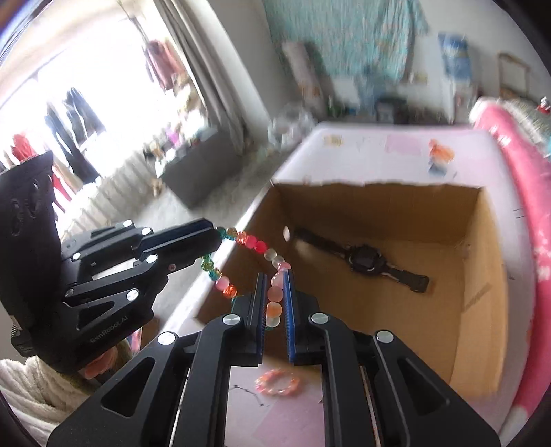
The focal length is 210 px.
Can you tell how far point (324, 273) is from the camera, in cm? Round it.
~31 cm

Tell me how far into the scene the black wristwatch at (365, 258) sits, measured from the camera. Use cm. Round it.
~28 cm

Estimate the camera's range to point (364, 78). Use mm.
~1248 mm

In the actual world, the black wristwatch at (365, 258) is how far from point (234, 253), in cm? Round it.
~18 cm

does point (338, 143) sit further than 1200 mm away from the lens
No

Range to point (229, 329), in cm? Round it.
~7 cm

